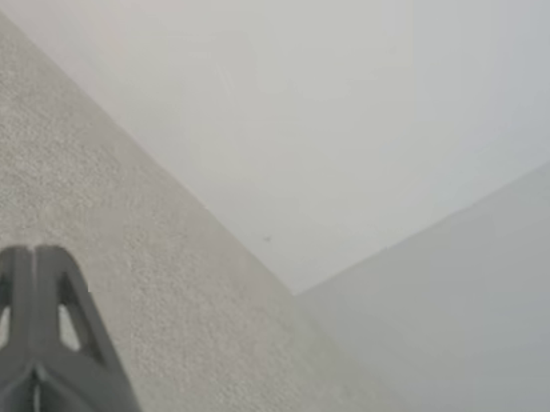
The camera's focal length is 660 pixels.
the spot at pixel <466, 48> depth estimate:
69.5 centimetres
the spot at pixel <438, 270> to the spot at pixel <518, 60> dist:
26.6 centimetres
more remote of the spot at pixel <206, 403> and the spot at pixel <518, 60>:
The spot at pixel <518, 60>
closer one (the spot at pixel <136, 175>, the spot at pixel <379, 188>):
The spot at pixel <136, 175>
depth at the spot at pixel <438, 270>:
86.7 centimetres
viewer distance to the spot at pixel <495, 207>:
82.3 centimetres
